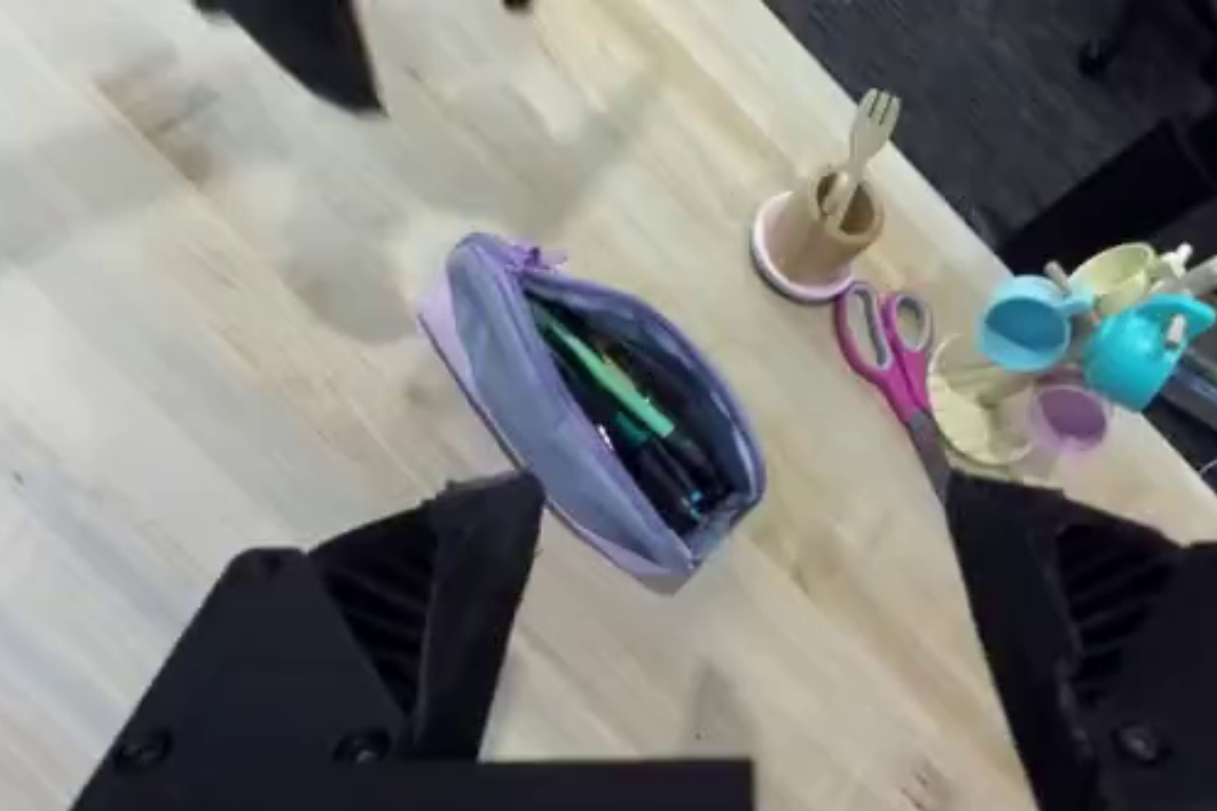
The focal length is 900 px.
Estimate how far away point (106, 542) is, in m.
0.427
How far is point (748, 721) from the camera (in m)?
0.518
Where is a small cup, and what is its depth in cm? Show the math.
Position in the image: (1027, 322)
Edges: (1009, 368), (1051, 282)
Size in the image = sqrt((1051 - 1009)^2 + (368 - 282)^2) = 96 px
True size ≈ 6.0 cm
Depth = focal length * true size / size in the image = 900 * 6.0 / 96 = 56.2 cm
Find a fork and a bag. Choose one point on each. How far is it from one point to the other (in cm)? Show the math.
Fork: at (880, 109), depth ≈ 55.1 cm
Bag: at (476, 317), depth ≈ 45.5 cm
Gap in the image plane ≈ 26.1 cm
Depth gap = 55.1 - 45.5 = 9.6 cm
Straight-line distance = sqrt(gap in the image plane^2 + depth gap^2) = sqrt(26.1^2 + 9.6^2) = 27.8 cm
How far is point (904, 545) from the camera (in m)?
0.592
